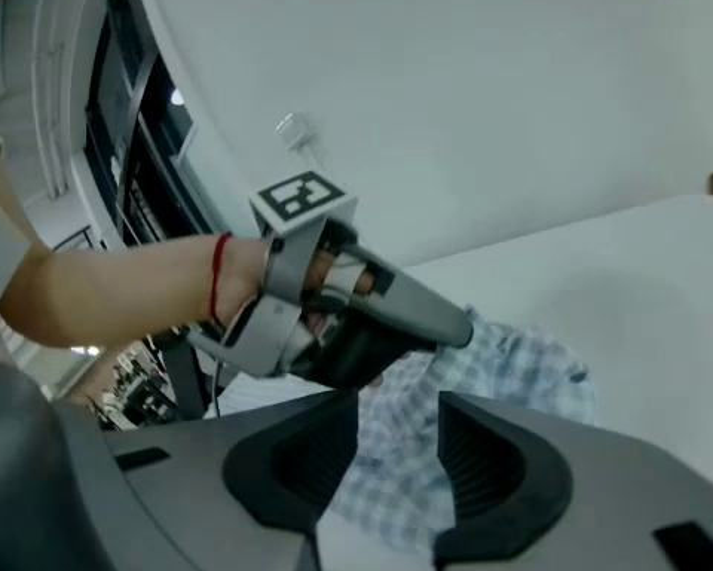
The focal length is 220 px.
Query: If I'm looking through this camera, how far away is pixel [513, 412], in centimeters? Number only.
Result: 5.7
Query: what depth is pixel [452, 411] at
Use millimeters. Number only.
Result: 76
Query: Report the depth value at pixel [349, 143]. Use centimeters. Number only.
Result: 54.4
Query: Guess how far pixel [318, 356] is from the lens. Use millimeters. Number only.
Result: 151
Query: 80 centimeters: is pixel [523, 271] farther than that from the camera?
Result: No.
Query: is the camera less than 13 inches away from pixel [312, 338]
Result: Yes.
